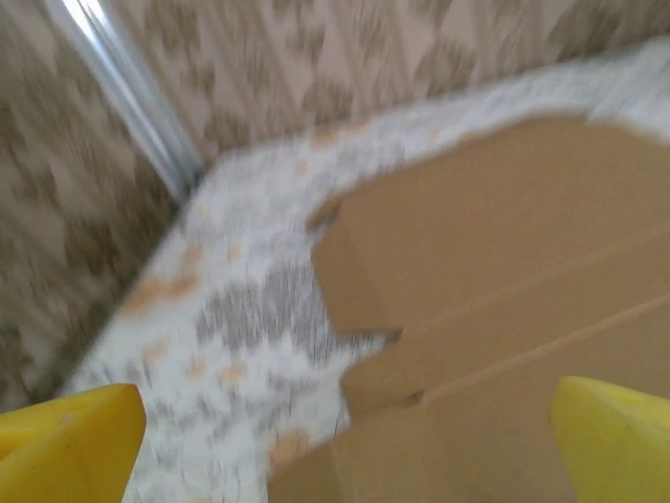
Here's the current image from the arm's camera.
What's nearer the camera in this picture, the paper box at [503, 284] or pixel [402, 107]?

In the comparison between the paper box at [503, 284] and pixel [402, 107], the closer to the camera is the paper box at [503, 284].

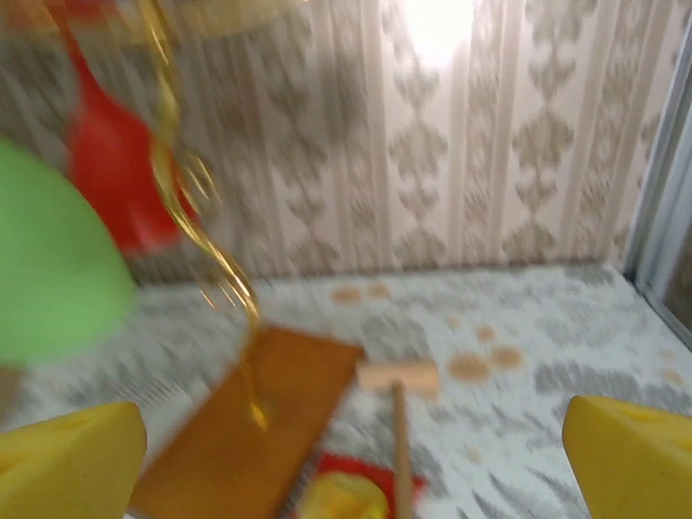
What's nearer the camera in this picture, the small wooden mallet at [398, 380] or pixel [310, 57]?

In the comparison between the small wooden mallet at [398, 380] and pixel [310, 57], the closer to the camera is the small wooden mallet at [398, 380].

